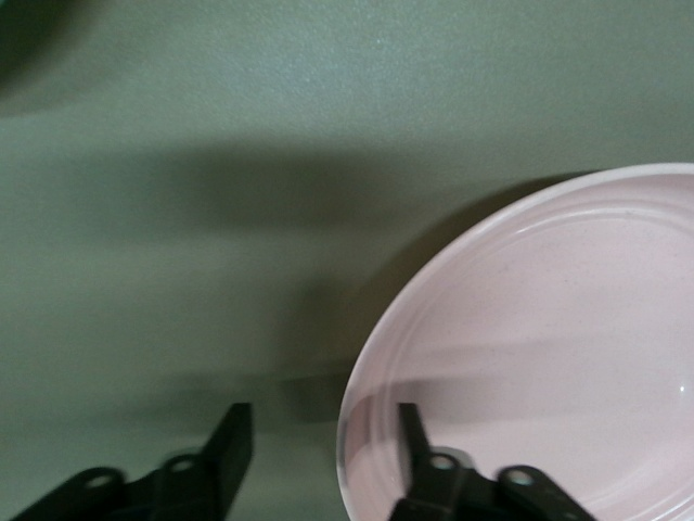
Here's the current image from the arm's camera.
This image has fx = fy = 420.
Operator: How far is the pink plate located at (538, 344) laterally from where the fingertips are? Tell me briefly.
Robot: Maybe 8.3cm right.
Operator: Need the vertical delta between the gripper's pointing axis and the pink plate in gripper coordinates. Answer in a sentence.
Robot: Go 3.2cm up.
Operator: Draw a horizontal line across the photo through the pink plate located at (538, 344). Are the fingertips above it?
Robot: No.
